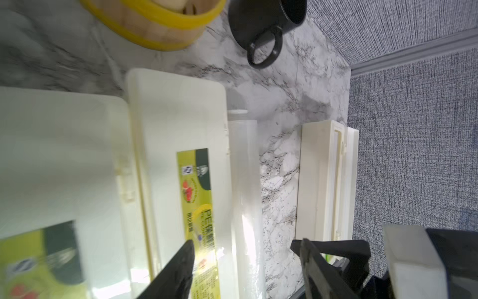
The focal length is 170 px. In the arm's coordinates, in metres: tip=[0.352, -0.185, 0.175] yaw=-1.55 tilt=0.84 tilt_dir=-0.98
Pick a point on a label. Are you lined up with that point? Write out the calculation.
Label: at (193, 161)
Going straight down, the gripper lands at: (188, 210)
Offset right in the image ~ 0.005 m
Offset up in the image ~ 0.040 m
Image right, in the arm's axes = (cos(yaw), sin(yaw)) = (cos(-1.55), sin(-1.55)) = (0.021, -1.000)
Image up, in the arm's axes = (-sin(yaw), cos(yaw)) = (1.000, 0.021)
Move = offset right * image right + offset up * image up = 0.005 * (0.021, -1.000) + 0.040 * (1.000, 0.021) = (0.040, -0.004) m
Goal = tip + move = (0.352, -0.185) + (0.040, -0.004) = (0.392, -0.189) m
Distance to move = sqrt(0.040**2 + (-0.004)**2) = 0.040 m
Lined up (within 0.02 m)? 0.040 >= 0.02, so no
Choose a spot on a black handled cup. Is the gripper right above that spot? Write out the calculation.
Black handled cup: at (261, 20)
Going straight down, the gripper lands at: (188, 210)
Offset right in the image ~ 0.120 m
Offset up in the image ~ 0.215 m
Image right, in the arm's axes = (cos(yaw), sin(yaw)) = (cos(-1.55), sin(-1.55)) = (0.021, -1.000)
Image up, in the arm's axes = (-sin(yaw), cos(yaw)) = (1.000, 0.021)
Move = offset right * image right + offset up * image up = 0.120 * (0.021, -1.000) + 0.215 * (1.000, 0.021) = (0.218, -0.115) m
Goal = tip + move = (0.352, -0.185) + (0.218, -0.115) = (0.570, -0.300) m
Distance to move = sqrt(0.218**2 + (-0.115)**2) = 0.246 m
Lined up (within 0.02 m)? 0.246 >= 0.02, so no
